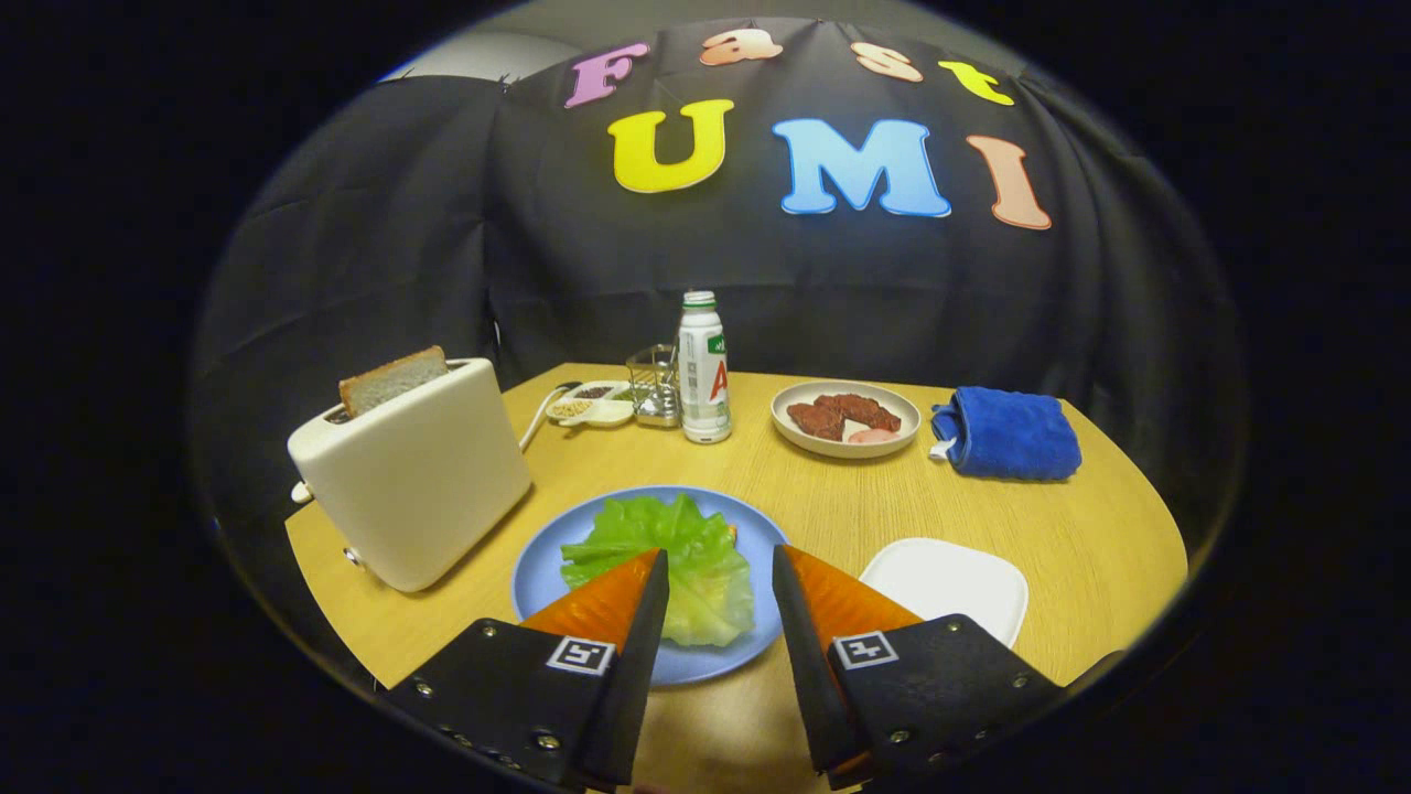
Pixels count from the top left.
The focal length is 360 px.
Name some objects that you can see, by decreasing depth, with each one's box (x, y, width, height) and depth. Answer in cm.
- beige bowl: [772, 380, 148, 79]; 56.8 cm
- cooked meat: [815, 394, 86, 38]; 50.3 cm
- cooked meat: [786, 404, 58, 37]; 45.9 cm
- white bottle: [677, 291, 55, 152]; 41.9 cm
- white square plate: [859, 538, 169, 110]; 21.6 cm
- blue plate: [511, 486, 277, 200]; 21.6 cm

